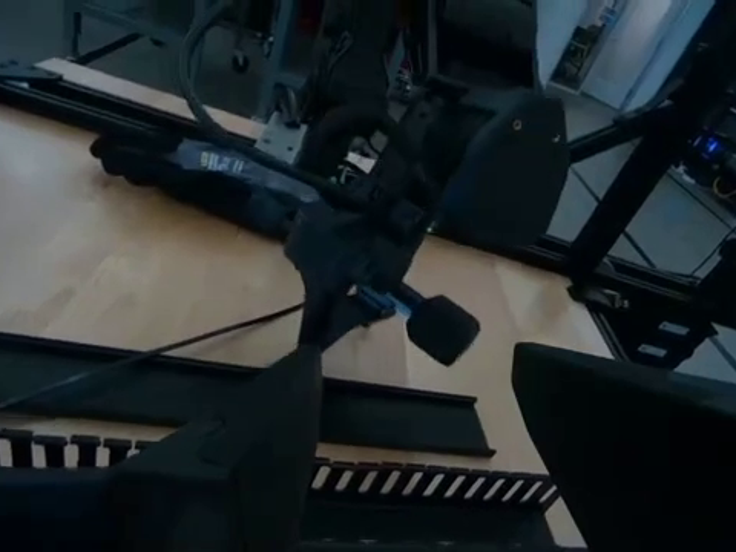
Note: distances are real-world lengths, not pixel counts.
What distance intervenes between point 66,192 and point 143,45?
3.227 meters

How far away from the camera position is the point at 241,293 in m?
0.420

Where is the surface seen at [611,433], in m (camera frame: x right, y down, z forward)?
(0.038, 0.024, 0.075)

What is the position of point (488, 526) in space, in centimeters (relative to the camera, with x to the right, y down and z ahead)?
(7.7, 16.0, 31.2)

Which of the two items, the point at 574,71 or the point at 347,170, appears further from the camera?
the point at 574,71

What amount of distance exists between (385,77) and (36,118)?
1.240 feet

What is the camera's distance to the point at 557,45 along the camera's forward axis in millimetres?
4607

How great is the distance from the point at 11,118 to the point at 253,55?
3.181 metres

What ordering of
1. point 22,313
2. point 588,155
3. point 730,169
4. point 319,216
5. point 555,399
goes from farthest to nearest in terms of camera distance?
point 730,169 > point 588,155 > point 22,313 > point 319,216 > point 555,399

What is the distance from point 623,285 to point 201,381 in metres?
0.561

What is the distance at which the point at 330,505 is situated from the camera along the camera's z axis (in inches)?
11.41

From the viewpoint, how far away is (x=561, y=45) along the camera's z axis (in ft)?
15.082

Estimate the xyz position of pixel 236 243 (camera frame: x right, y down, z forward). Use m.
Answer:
(-0.124, -0.031, 0.475)

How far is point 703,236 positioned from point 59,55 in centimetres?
441.6

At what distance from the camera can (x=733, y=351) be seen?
7.796ft

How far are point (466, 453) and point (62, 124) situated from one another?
53.6 cm

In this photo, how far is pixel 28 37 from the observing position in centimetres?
269.6

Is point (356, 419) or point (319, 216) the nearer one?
point (319, 216)

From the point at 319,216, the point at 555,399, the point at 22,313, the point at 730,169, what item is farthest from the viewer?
the point at 730,169

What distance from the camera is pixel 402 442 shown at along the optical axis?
346mm

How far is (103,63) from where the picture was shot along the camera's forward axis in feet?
8.833

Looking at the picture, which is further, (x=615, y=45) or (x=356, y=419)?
(x=615, y=45)

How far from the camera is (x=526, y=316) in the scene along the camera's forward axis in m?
0.538
